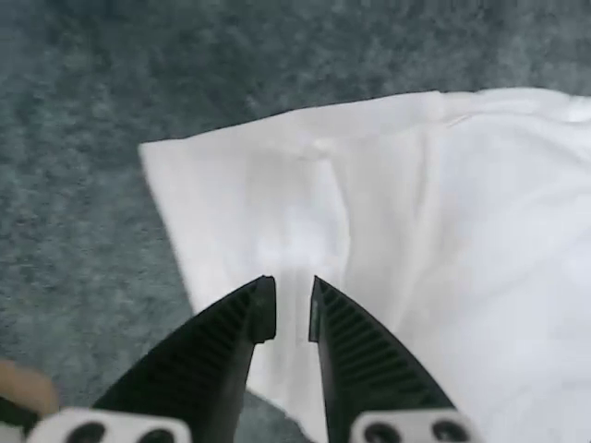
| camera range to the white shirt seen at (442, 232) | 0.163 meters |
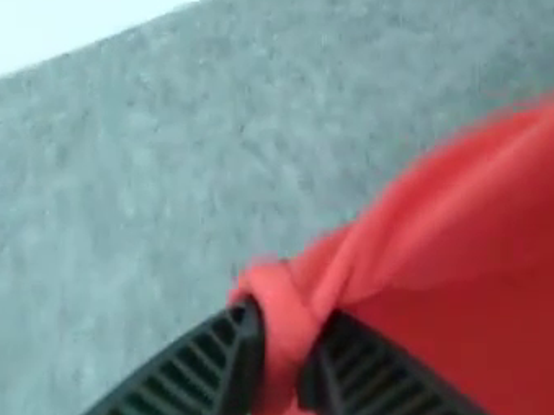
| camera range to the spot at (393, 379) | 0.108 meters |
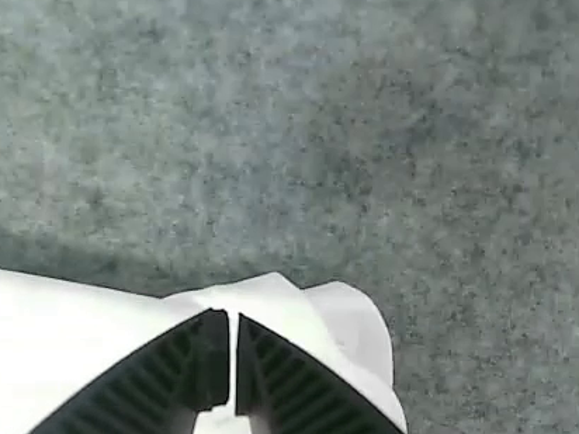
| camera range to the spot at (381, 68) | 0.163 meters |
